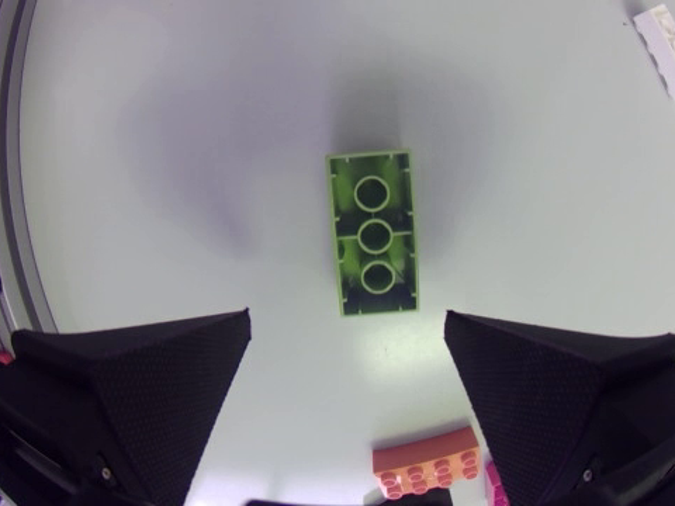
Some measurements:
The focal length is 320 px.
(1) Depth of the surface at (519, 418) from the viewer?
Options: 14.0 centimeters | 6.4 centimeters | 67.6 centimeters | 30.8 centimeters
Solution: 6.4 centimeters
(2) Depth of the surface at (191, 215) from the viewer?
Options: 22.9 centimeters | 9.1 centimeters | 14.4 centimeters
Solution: 14.4 centimeters
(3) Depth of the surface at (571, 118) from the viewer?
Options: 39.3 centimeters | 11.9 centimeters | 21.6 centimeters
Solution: 11.9 centimeters
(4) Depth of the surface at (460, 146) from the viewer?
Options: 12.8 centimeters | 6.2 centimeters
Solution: 12.8 centimeters
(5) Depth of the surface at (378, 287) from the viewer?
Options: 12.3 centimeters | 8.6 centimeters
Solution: 12.3 centimeters
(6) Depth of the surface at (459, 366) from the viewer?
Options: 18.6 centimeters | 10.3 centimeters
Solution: 10.3 centimeters
